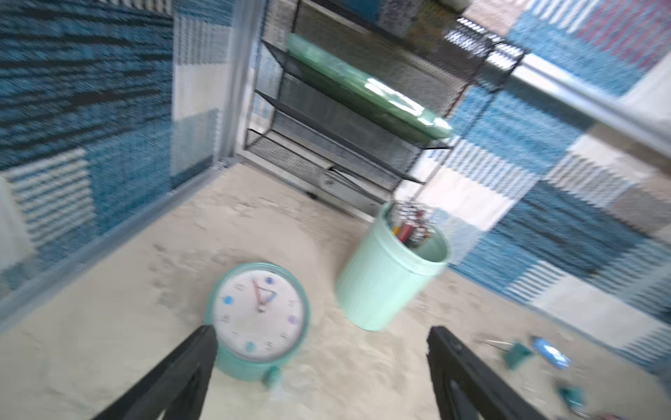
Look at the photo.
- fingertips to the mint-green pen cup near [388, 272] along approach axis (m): 0.163
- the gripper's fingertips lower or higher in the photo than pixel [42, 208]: lower
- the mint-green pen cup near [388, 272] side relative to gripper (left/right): right
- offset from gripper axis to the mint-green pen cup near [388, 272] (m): right 0.079, down 0.116
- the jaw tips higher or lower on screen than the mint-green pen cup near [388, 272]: lower
